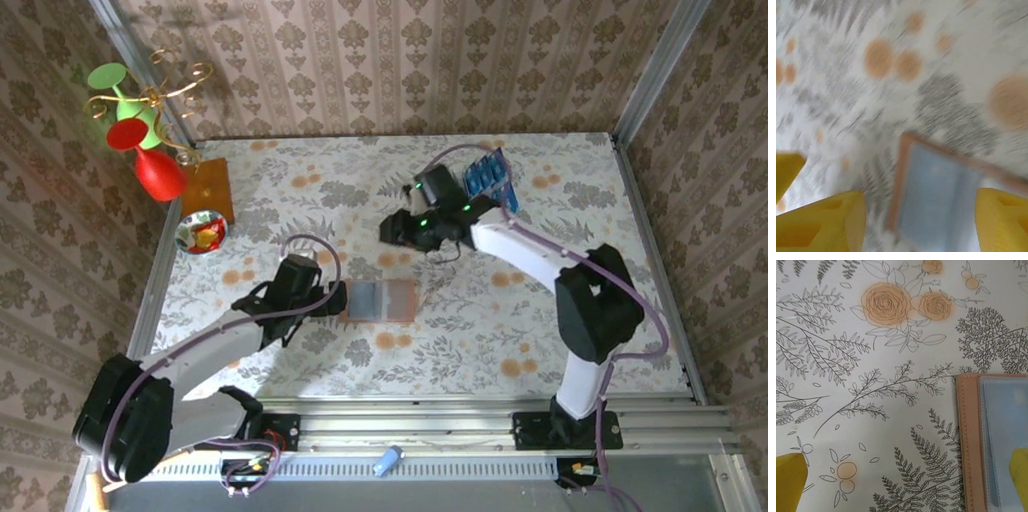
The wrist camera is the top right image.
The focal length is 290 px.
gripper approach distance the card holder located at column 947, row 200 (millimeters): 115
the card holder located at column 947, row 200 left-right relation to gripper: right
